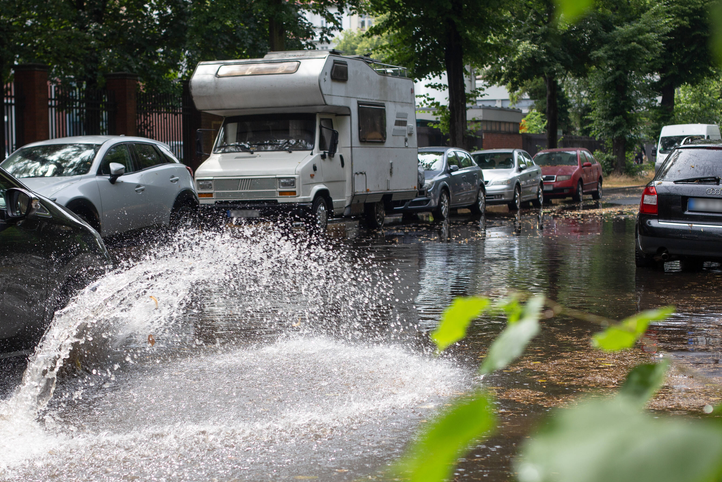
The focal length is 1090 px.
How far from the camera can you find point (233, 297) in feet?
41.6

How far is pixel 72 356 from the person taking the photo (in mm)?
8043

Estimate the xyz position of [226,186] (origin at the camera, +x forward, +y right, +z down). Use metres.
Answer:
(19.22, -2.37, -0.97)

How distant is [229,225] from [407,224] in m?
6.88

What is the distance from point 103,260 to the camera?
8.04 meters

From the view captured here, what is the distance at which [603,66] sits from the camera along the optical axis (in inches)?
1910

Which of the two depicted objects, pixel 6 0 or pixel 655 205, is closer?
pixel 655 205

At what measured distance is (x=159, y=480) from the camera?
16.4 ft

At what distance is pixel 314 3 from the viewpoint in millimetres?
28545

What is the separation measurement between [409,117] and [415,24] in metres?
12.1

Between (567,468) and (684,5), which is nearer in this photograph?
(567,468)

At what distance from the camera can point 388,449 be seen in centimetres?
552

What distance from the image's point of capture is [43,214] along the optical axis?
7.38 meters

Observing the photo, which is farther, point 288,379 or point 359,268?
point 359,268

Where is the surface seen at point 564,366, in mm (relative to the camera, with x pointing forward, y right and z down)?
(7870, 1452, 902)

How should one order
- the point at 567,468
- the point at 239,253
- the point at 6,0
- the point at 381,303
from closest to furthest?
1. the point at 567,468
2. the point at 381,303
3. the point at 239,253
4. the point at 6,0

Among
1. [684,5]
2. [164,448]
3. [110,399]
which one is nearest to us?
[164,448]

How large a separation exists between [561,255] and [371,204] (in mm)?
6425

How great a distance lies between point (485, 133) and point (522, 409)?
5923cm

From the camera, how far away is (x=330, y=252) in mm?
17690

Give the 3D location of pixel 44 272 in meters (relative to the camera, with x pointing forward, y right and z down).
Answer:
(7.25, -2.15, 0.21)

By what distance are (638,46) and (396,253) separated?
3283 centimetres

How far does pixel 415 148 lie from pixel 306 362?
16875 mm
